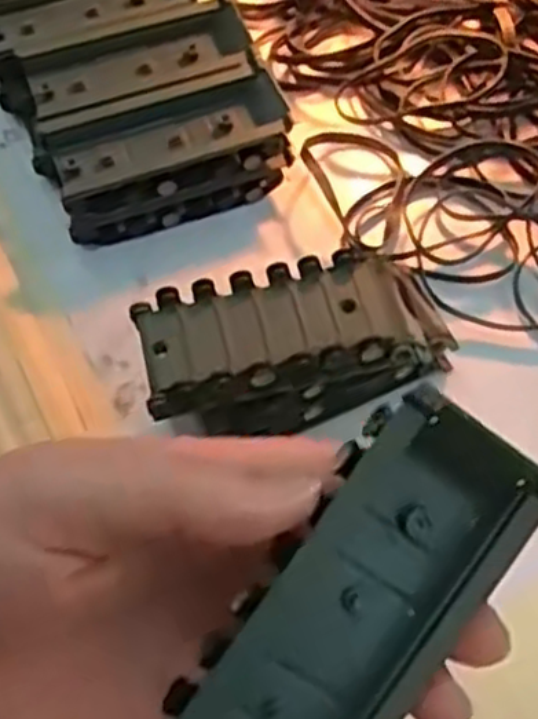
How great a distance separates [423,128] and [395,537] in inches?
10.71

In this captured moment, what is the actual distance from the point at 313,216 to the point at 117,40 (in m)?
0.12

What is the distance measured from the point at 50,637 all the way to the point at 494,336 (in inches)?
8.66

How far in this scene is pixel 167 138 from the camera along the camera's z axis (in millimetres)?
395

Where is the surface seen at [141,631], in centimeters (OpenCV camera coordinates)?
(-2.8, 6.1, 21.5)

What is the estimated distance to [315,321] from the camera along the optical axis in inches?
12.79

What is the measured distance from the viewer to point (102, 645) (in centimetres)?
21.4

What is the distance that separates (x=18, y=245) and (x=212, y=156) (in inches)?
3.46

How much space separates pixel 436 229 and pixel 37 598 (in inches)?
10.11

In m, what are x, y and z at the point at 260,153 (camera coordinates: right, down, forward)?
(-0.003, -0.085, 0.393)

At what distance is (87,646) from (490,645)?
89 mm

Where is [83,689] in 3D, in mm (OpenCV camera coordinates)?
(-42, 75, 219)

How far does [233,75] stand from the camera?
41.2 cm

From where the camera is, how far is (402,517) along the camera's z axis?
0.21 m

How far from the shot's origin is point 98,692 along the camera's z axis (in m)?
0.22

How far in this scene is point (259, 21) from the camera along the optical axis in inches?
18.50

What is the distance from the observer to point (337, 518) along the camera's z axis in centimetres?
19.9

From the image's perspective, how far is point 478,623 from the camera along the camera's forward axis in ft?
0.68
